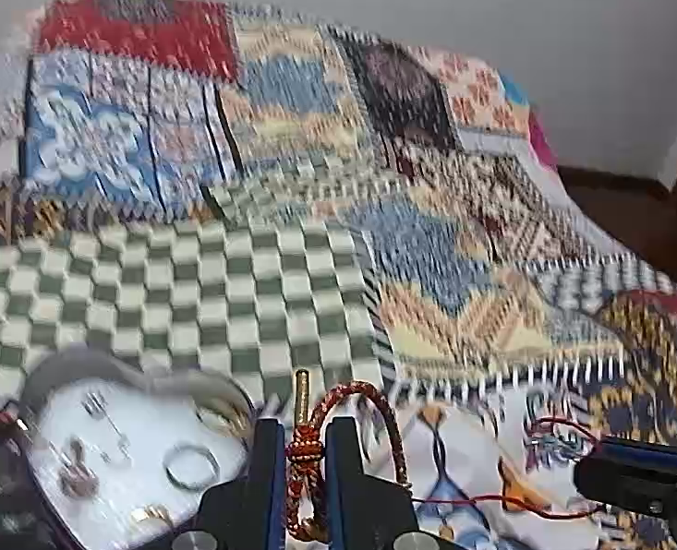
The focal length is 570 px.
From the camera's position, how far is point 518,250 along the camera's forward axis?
0.58 meters

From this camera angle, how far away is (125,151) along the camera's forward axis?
493 mm

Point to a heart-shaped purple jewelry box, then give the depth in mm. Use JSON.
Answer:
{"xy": [131, 466], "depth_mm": 203}

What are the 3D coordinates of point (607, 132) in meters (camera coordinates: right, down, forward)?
(1.021, -0.543, 1.936)

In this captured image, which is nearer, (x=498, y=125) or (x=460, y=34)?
(x=498, y=125)

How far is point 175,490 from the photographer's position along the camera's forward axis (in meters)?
0.20

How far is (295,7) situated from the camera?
135.1 centimetres

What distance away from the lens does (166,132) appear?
1.778 ft

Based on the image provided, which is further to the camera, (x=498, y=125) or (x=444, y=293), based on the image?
(x=498, y=125)

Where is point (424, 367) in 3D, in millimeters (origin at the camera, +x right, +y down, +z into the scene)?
(43, 46, 282)

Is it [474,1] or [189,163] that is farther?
[474,1]

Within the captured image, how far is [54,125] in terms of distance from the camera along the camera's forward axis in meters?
0.44

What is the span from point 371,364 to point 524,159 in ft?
1.87

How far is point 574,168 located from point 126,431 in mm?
2108

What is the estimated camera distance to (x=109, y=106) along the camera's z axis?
0.51 metres

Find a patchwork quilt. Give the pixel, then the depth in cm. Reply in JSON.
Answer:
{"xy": [400, 216], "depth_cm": 38.8}

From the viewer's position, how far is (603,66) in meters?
1.73

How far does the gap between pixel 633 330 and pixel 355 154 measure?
348 mm

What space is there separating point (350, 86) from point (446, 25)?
99.6cm

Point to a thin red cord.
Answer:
[478,499]
